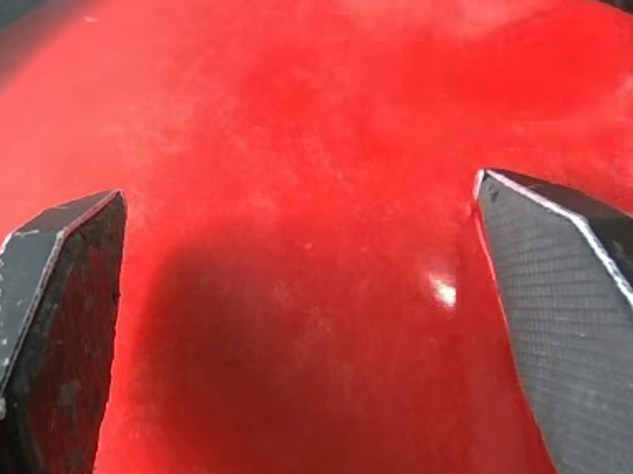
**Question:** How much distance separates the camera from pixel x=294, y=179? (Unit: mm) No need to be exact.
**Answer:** 121mm

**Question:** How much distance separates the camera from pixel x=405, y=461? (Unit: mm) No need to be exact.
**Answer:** 102mm

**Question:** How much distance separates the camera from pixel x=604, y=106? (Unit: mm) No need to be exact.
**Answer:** 130mm

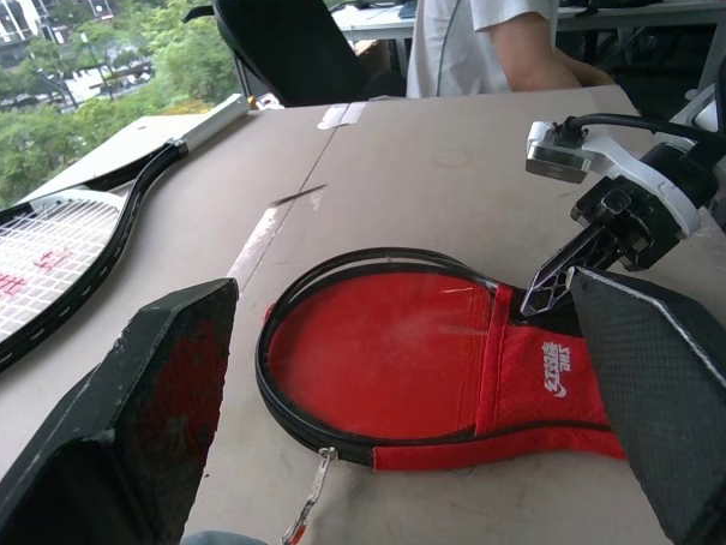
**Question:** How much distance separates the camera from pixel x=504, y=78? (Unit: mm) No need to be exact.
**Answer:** 836mm

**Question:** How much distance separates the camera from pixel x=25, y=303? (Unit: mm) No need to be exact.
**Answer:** 410mm

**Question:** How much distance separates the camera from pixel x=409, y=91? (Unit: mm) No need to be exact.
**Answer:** 930mm

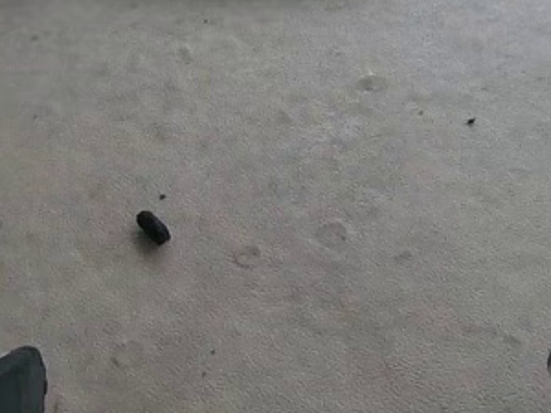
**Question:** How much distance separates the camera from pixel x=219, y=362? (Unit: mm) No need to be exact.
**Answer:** 117mm

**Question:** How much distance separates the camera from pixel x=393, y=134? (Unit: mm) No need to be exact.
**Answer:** 147mm

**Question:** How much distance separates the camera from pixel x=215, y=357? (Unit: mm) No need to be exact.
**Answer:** 118mm

